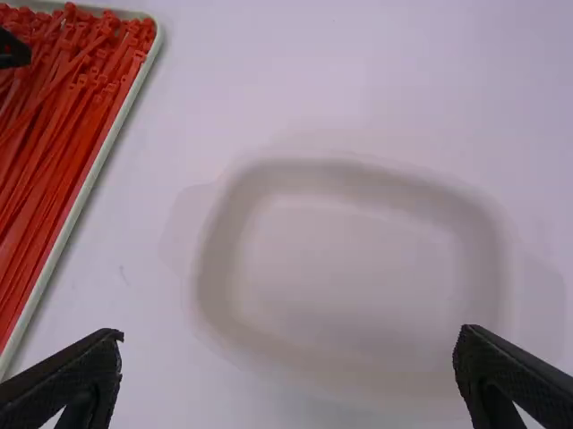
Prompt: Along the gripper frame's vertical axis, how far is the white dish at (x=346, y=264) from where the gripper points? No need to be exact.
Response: 6 centimetres down

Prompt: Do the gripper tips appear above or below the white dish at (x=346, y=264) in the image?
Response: below

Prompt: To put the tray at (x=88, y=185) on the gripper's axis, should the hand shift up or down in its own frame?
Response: down

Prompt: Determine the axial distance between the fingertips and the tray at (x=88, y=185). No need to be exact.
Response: 20 centimetres

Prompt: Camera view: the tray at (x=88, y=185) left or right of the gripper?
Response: left

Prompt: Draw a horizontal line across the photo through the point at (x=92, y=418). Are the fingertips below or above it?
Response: above

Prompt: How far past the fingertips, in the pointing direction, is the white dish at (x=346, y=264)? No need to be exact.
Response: 14 centimetres

